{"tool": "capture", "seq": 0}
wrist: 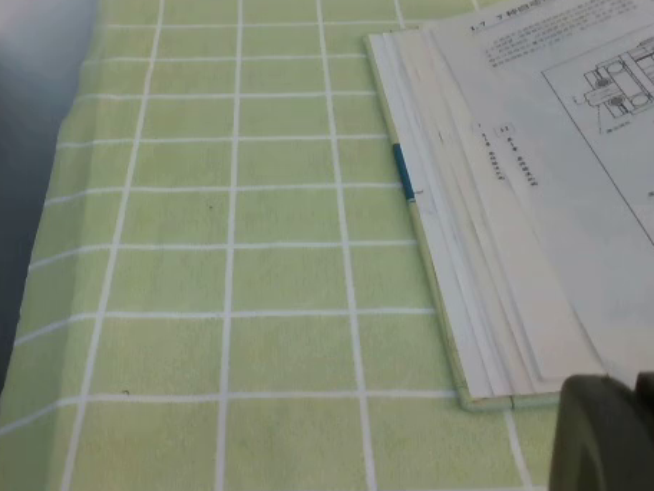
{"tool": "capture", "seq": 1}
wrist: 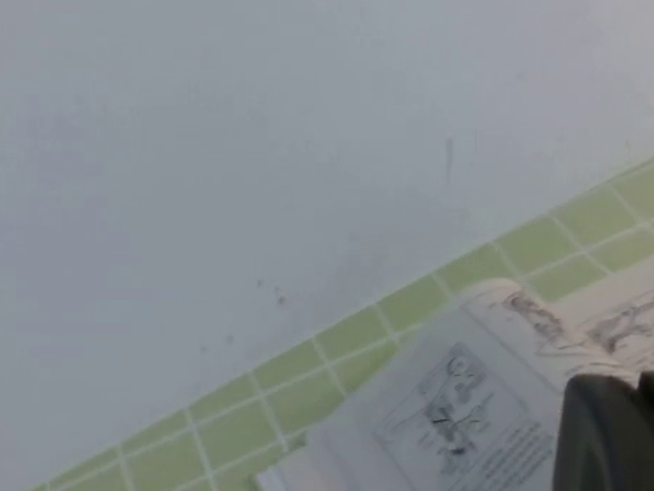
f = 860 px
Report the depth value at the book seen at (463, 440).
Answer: From the lens, the book seen at (463, 440) is about 45.7 centimeters away.
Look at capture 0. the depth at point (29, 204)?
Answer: From where the picture was taken, point (29, 204) is about 68.5 centimeters away.
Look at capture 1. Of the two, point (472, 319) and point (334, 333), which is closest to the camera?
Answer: In the depth comparison of point (472, 319) and point (334, 333), the closer one is point (472, 319).
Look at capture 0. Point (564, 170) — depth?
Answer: Point (564, 170) sits 38.3 centimeters from the camera.
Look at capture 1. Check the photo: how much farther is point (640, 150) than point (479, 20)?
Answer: The extra depth of point (640, 150) over point (479, 20) is 12.5 centimeters.
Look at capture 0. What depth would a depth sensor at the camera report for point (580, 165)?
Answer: In camera coordinates, point (580, 165) has a depth of 38.1 centimeters.
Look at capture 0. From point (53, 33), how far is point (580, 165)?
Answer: The estimated distance from point (580, 165) to point (53, 33) is 38.1 centimeters.
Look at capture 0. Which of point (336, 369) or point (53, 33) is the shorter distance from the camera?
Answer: Between point (336, 369) and point (53, 33), the one that comes first in depth is point (336, 369).
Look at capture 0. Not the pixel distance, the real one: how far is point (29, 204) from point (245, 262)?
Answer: The vector from point (29, 204) to point (245, 262) has a length of 37.8 centimeters.
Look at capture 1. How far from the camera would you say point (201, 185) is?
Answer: Along the camera's viewing axis, point (201, 185) is 52.1 centimeters out.
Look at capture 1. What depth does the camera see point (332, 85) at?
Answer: The distance from the camera to point (332, 85) is 53.0 centimeters.
